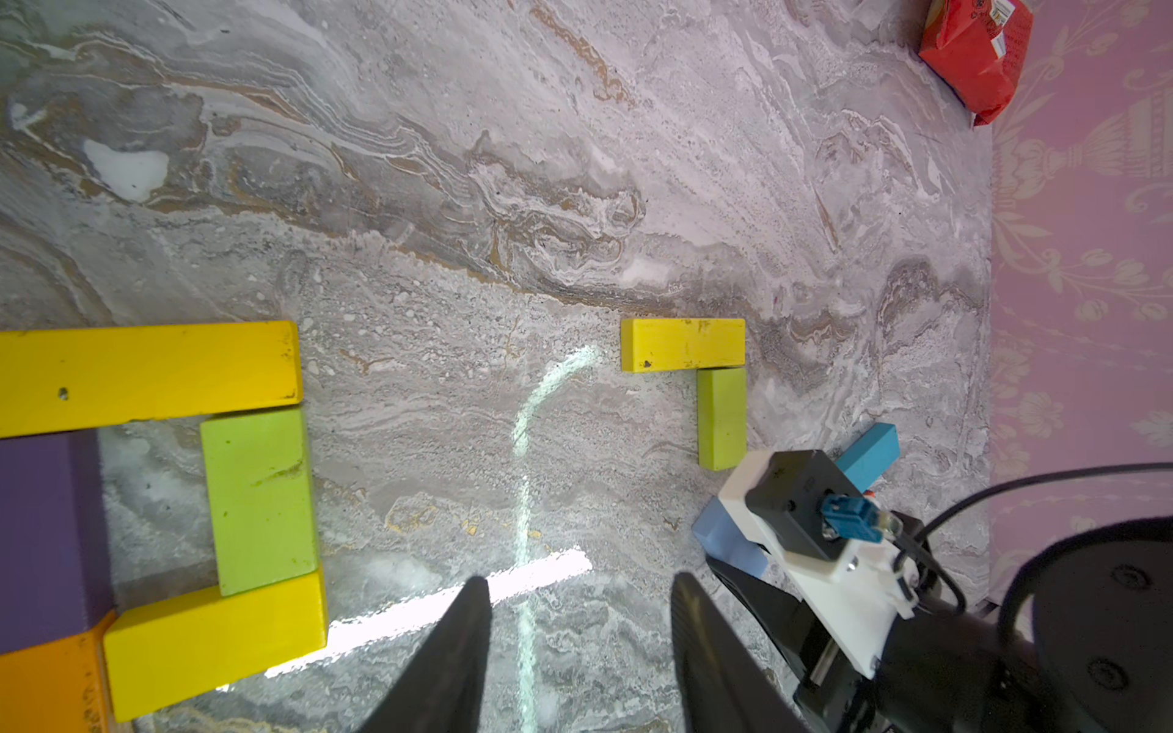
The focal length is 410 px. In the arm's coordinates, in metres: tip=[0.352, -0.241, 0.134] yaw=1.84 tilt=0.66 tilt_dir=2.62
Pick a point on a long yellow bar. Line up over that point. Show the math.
Long yellow bar: pixel (147, 378)
Spot straight below the gripper: (461, 467)
Gap right in the image: about -0.106 m
Gap up in the image: about 0.046 m
Image right, in the arm's axes = (cos(yaw), sin(yaw)) = (cos(1.84), sin(1.84)) = (-0.266, 0.964)
Image up, in the arm's axes = (-sin(yaw), cos(yaw)) = (-0.964, -0.266)
Move = gap right * image right + gap up * image up = -0.106 * (-0.266, 0.964) + 0.046 * (-0.964, -0.266) = (-0.016, -0.114) m
Target = tip + move = (0.352, -0.241) + (-0.016, -0.114) = (0.336, -0.355) m
Length of the move = sqrt((-0.016)^2 + (-0.114)^2) = 0.115 m
Lined up before the move (within 0.02 m)? 0.115 >= 0.02, so no
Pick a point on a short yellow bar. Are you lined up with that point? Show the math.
Short yellow bar: pixel (682, 345)
Spot straight below the gripper: (461, 467)
Gap right in the image: about 0.127 m
Gap up in the image: about 0.056 m
Image right, in the arm's axes = (cos(yaw), sin(yaw)) = (cos(1.84), sin(1.84)) = (-0.266, 0.964)
Image up, in the arm's axes = (-sin(yaw), cos(yaw)) = (-0.964, -0.266)
Move = gap right * image right + gap up * image up = 0.127 * (-0.266, 0.964) + 0.056 * (-0.964, -0.266) = (-0.088, 0.108) m
Target = tip + move = (0.352, -0.241) + (-0.088, 0.108) = (0.264, -0.133) m
Length of the move = sqrt((-0.088)^2 + 0.108^2) = 0.139 m
Lined up (within 0.02 m)? 0.139 >= 0.02, so no
